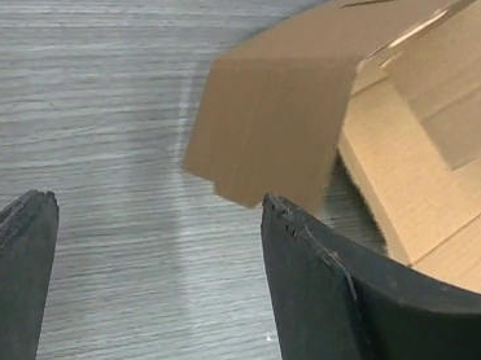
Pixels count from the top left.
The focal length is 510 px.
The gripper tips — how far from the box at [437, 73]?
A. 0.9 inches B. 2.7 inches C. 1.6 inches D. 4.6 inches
D
